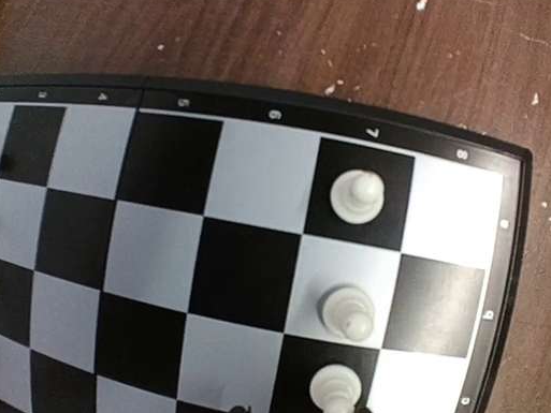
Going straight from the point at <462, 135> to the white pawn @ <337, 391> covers 9.4cm.
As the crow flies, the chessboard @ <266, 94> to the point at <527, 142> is 10.7cm.
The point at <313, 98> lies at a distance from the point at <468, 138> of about 5.5cm.
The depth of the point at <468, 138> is 11.0cm.
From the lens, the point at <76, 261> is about 11.4cm away.
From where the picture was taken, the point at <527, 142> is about 12.3cm away.
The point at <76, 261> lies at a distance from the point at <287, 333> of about 7.7cm.
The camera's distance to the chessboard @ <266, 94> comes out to 11.6cm.
